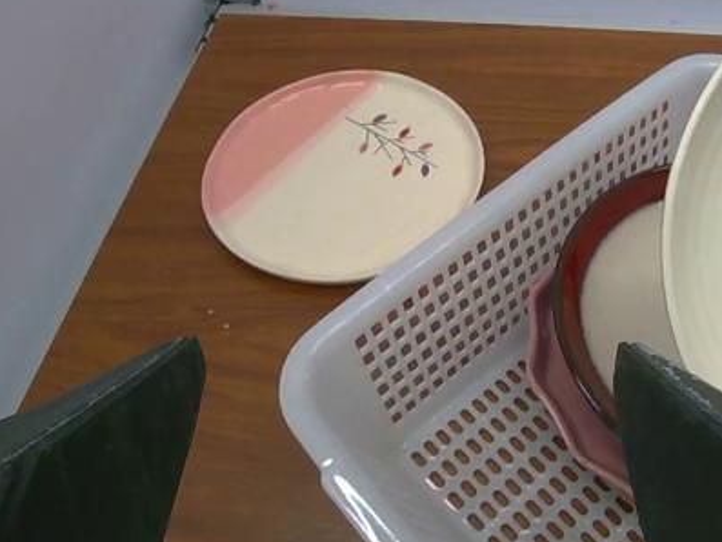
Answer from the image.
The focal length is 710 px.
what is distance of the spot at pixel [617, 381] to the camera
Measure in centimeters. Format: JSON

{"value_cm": 14.3}

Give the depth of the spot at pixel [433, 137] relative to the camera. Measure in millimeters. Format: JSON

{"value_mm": 534}

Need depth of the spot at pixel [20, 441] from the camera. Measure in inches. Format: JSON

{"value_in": 3.8}

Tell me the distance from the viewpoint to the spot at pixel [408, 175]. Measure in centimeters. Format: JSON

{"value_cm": 51.7}

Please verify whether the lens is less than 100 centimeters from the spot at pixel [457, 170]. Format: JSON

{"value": true}

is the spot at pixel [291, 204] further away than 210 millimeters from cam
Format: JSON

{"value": true}

